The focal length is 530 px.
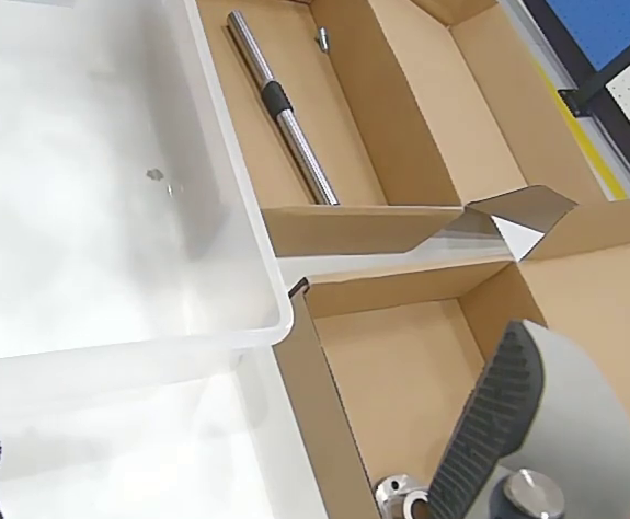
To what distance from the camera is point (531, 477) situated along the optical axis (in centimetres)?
8.0

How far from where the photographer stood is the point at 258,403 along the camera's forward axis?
36.3cm

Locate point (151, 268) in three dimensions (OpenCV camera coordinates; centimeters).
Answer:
(-11.6, 0.9, 36.3)

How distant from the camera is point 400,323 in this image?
463 millimetres

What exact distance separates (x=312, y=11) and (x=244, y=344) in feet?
1.503

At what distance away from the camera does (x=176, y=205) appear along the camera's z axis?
38.8cm

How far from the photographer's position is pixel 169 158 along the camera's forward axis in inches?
15.69

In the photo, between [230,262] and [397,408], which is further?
[397,408]

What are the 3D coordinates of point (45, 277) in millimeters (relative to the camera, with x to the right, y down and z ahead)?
(-176, 13, 325)

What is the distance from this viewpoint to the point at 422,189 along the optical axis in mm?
489

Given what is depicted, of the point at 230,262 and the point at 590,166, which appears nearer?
the point at 230,262

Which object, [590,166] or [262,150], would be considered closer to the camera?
[262,150]

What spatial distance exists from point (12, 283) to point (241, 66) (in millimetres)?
305

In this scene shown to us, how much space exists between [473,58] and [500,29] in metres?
0.044

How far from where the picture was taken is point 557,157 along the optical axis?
610mm

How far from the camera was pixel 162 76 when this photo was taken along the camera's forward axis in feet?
1.308

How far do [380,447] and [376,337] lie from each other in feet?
0.293
